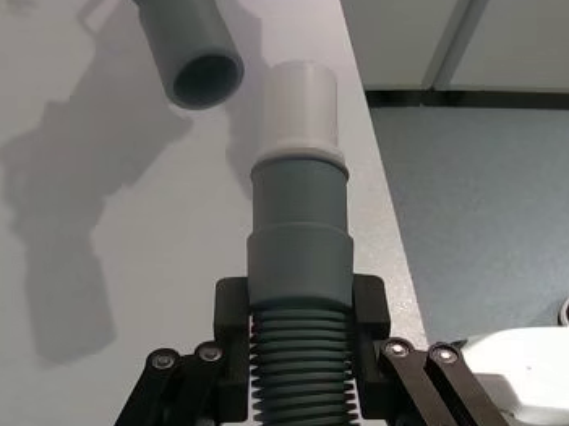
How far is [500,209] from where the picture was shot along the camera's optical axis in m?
1.47

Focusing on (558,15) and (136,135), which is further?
(558,15)

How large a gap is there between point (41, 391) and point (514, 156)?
4.907ft

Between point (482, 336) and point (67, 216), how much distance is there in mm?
759

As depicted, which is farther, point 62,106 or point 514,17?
point 514,17

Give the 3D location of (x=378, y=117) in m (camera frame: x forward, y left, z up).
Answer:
(1.560, -0.227, 0.231)

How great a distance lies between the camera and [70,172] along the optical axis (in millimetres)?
312

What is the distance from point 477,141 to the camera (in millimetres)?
1575

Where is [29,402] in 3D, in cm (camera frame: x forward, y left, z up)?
(23.8, 9.7, -7.2)

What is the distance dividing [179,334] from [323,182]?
0.428 ft

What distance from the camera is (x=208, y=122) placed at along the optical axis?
0.35 meters

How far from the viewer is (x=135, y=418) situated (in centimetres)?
13.9

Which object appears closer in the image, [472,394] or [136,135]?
[472,394]

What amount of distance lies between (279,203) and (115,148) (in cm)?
18.2

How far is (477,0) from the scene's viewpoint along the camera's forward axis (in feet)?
4.43

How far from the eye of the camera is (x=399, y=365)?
152 millimetres

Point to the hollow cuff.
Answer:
(183, 31)

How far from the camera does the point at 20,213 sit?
0.29 meters
